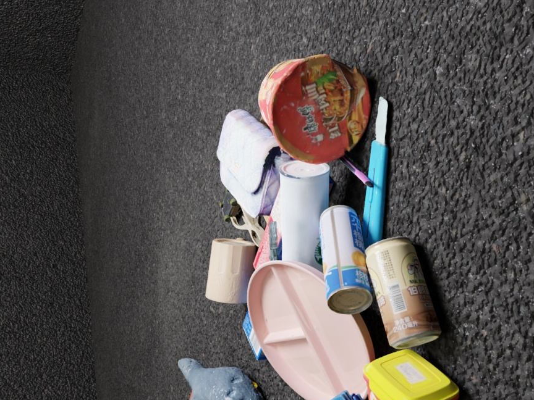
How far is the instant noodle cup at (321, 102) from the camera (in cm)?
76.0
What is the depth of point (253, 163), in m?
0.904
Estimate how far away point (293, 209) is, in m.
0.842
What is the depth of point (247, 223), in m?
1.006
